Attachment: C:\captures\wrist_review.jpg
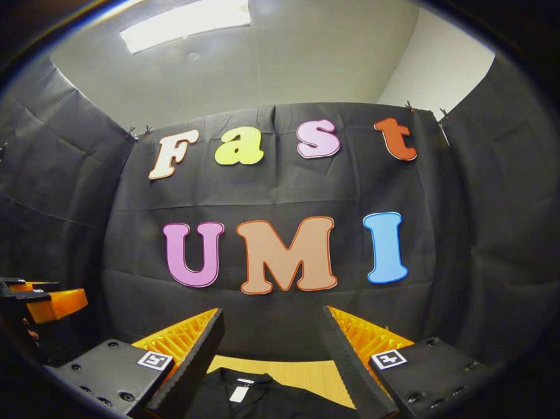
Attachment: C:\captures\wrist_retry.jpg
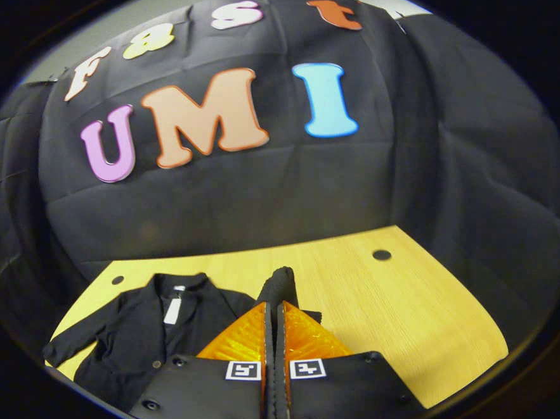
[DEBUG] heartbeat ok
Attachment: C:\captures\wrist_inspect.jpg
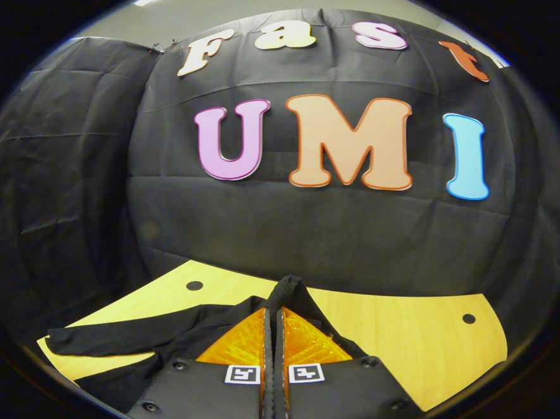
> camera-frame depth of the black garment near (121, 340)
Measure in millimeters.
Its depth is about 246mm.
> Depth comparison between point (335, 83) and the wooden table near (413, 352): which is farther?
Point (335, 83), it's more distant.
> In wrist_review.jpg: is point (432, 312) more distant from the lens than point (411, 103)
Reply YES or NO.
NO
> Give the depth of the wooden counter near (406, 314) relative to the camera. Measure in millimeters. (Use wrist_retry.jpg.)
286mm or so.
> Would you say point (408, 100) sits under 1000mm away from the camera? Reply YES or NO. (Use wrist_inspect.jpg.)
YES
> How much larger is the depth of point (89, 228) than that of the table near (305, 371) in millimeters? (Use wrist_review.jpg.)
Just about 233mm.
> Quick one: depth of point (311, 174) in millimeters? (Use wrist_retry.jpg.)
It's 622mm away.
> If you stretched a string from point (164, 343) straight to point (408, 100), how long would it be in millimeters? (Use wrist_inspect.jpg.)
It's about 898mm.
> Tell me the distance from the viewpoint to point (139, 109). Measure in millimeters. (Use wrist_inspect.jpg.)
About 738mm.
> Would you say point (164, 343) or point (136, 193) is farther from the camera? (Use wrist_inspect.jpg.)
Point (136, 193) is the more distant one.
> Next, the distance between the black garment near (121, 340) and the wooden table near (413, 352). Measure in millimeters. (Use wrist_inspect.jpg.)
My estimate is 601mm.
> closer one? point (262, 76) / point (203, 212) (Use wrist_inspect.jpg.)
That's point (262, 76).
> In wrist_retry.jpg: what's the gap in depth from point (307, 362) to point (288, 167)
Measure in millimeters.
That's about 552mm.
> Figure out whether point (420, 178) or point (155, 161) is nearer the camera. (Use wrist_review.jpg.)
Going with point (420, 178).
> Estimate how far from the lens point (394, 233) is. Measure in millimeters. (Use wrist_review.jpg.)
The depth is 677mm.
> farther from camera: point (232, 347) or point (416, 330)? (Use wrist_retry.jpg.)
Point (416, 330), it's more distant.
